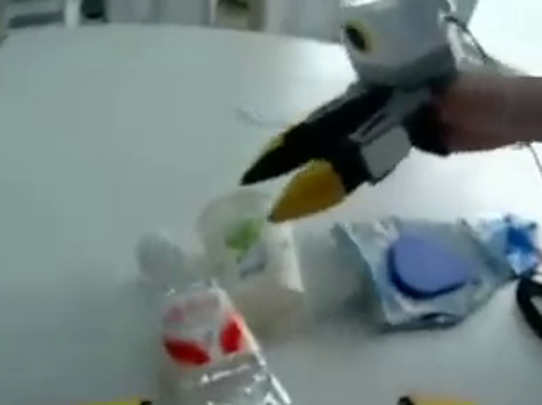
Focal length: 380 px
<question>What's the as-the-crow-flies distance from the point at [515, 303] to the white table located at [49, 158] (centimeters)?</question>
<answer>55.2 cm.</answer>
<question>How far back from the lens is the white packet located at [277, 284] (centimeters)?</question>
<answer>24.0 cm.</answer>
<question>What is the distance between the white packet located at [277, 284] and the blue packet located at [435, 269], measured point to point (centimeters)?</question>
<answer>19.7 cm.</answer>
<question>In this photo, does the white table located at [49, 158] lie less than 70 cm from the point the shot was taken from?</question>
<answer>Yep.</answer>
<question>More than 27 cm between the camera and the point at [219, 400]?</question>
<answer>Nope.</answer>
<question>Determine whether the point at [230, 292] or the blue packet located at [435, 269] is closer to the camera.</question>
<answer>The point at [230, 292].</answer>
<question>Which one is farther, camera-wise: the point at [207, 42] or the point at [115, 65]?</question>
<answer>The point at [207, 42].</answer>
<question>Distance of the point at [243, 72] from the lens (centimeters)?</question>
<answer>70.8 cm.</answer>
